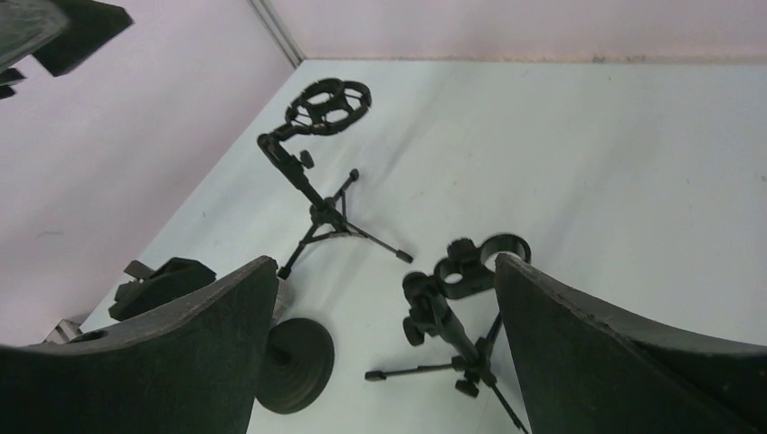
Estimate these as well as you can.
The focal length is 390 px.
Approach-axis distance from fingertips to the stand at (328, 88), please. Answer in cm. Round it. Answer: 31 centimetres
Find the left/right offset of the stand at (328, 88) relative to the tips of the gripper. Answer in cm. Round it. Answer: Left by 7 centimetres
